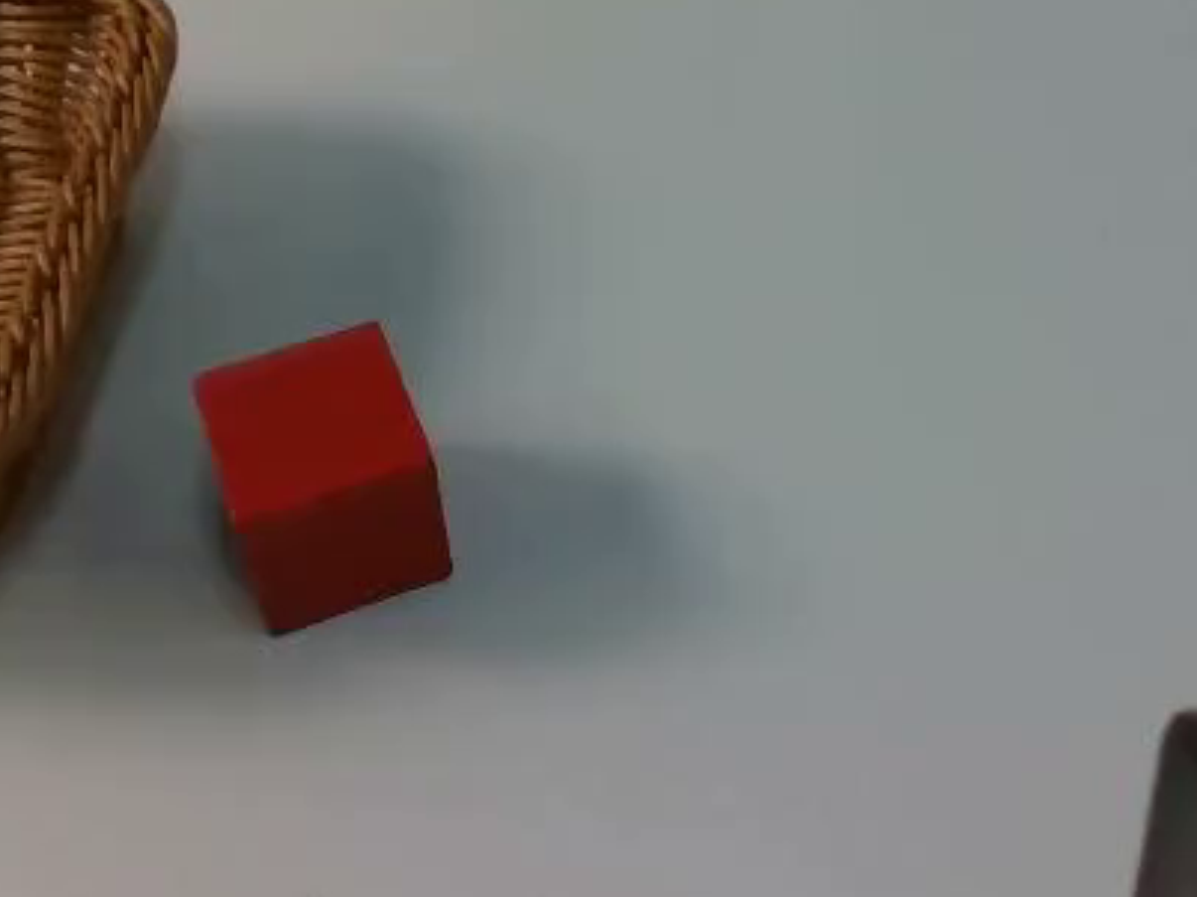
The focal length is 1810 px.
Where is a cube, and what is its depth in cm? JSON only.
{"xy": [326, 460], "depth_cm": 43.4}
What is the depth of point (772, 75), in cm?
59.9
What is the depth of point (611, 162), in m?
0.57
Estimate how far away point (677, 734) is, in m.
0.44
